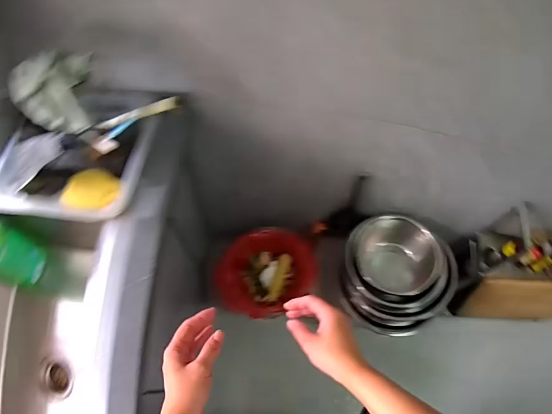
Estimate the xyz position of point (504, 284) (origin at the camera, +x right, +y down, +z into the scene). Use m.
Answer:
(0.725, 0.231, 1.062)

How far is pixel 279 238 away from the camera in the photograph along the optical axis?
1192 millimetres

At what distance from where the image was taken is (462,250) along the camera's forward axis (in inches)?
44.57

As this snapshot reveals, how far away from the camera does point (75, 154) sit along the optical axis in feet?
2.217

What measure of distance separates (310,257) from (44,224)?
2.588 ft

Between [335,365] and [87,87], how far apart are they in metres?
0.556

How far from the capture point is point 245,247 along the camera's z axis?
1177mm

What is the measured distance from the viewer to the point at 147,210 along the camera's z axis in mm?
665

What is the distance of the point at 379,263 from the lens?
111.2 centimetres

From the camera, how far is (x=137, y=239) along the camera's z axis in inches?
25.53

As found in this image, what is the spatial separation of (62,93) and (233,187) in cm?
62.1

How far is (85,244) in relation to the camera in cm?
89.5

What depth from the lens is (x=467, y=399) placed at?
121.2cm

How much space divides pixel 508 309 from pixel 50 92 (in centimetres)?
144.1

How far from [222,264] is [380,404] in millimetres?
870

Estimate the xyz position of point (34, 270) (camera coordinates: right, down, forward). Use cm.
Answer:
(-60.9, 13.0, 81.8)

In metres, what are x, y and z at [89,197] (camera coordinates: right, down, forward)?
(-0.339, -0.028, 0.645)
